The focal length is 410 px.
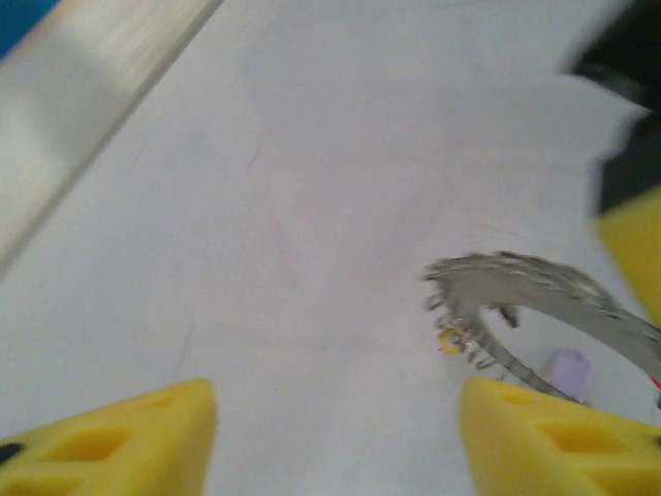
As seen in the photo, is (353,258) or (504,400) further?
(353,258)

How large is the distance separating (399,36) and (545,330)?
0.366m

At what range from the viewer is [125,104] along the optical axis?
0.579 metres

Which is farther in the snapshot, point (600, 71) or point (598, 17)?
point (598, 17)

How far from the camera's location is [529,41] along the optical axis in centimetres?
41.7

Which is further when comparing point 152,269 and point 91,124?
point 91,124

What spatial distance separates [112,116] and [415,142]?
1.424 ft

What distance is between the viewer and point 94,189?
507mm

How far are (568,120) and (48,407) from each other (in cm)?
55.5

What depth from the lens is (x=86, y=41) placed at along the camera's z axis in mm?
512

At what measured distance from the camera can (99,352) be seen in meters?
0.395

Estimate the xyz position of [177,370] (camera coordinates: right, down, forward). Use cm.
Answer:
(-13.8, 11.0, 36.3)

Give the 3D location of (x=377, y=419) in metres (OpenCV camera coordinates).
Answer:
(0.034, 0.127, 0.299)

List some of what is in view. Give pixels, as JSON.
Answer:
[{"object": "keyring", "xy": [537, 295]}]

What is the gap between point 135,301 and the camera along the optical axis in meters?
0.411

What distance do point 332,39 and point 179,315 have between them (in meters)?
0.376

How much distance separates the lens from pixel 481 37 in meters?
0.439

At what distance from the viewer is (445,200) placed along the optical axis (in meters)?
0.362
